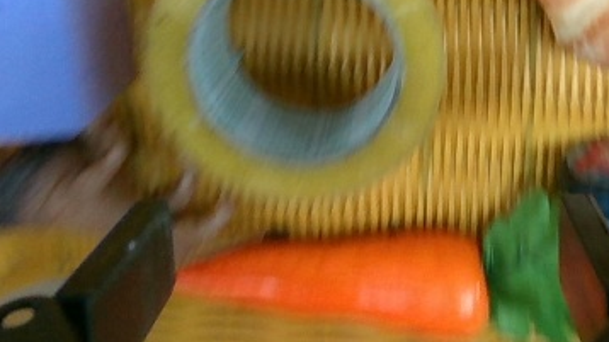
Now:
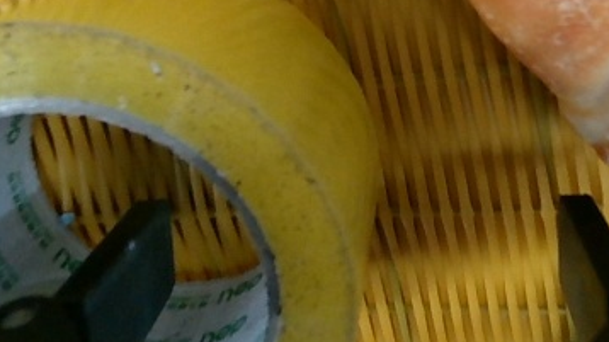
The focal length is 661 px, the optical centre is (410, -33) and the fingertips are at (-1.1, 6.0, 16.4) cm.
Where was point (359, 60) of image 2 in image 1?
out of view
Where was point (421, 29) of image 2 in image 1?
out of view
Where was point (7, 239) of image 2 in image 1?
[221, 52]
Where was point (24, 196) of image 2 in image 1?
[226, 33]
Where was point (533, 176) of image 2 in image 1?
[522, 71]
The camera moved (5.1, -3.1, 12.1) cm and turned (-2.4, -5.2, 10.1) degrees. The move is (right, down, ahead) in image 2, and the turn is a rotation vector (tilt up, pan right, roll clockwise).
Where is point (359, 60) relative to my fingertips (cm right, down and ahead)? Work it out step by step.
Match in image 1: out of view, so can't triangulate
Depth by eye ≈ 16.6 cm
Right of the camera = (x − centre x) × depth ÷ focal length = (359 − 410) × 16.6 ÷ 661 = -1.3 cm
Down from the camera = (y − centre y) × depth ÷ focal length = (60 − (-33)) × 16.6 ÷ 661 = 2.3 cm
Offset = (right, down, depth) − fingertips = (-1.3, 2.3, 16.6) − (-1.1, 6.0, 16.4) = (-0.2, -3.7, 0.2) cm
Between the fingers? no
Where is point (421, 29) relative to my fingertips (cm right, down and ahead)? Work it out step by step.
Match in image 1: out of view, so can't triangulate
Depth by eye ≈ 16.2 cm
Right of the camera = (x − centre x) × depth ÷ focal length = (421 − 410) × 16.2 ÷ 661 = 0.3 cm
Down from the camera = (y − centre y) × depth ÷ focal length = (29 − (-33)) × 16.2 ÷ 661 = 1.5 cm
Offset = (right, down, depth) − fingertips = (0.3, 1.5, 16.2) − (-1.1, 6.0, 16.4) = (1.4, -4.5, -0.2) cm
Between the fingers? no
